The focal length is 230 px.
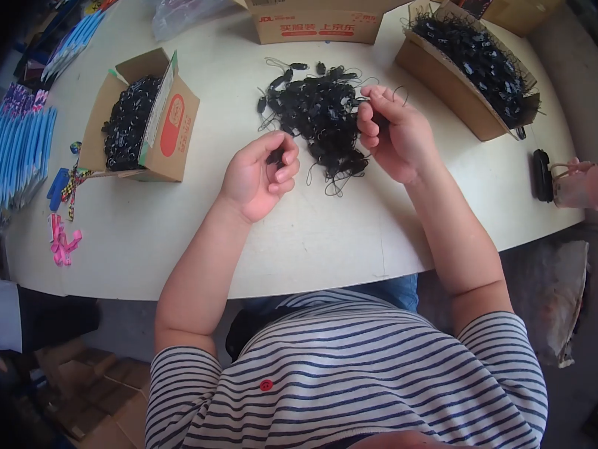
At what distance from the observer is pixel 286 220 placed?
316 mm

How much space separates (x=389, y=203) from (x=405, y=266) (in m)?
0.093

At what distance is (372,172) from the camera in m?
0.305

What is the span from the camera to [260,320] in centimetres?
43.5

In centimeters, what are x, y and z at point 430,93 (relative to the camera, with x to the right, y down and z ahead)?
(21.1, -21.7, 28.8)

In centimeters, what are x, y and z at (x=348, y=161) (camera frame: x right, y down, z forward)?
(6.8, -8.6, 30.3)

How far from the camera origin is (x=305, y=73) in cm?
31.1

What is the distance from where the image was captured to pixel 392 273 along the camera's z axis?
302mm

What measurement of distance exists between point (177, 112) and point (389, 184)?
32.0 cm

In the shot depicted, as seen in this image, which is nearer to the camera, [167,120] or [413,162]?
[413,162]

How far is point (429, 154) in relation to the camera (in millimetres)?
201

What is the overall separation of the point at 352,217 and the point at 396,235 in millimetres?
68

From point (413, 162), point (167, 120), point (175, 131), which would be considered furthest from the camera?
point (175, 131)

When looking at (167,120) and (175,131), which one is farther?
(175,131)

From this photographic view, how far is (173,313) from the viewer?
0.251 metres

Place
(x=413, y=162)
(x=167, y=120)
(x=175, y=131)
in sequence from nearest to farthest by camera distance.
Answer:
1. (x=413, y=162)
2. (x=167, y=120)
3. (x=175, y=131)

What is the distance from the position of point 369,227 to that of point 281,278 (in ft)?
0.461

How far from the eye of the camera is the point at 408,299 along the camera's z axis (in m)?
0.441

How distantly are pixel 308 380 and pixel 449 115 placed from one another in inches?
16.60

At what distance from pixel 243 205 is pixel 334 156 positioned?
14.1cm

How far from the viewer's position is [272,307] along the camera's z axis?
429 millimetres

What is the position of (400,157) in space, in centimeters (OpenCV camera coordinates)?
(10.5, -7.1, 21.8)
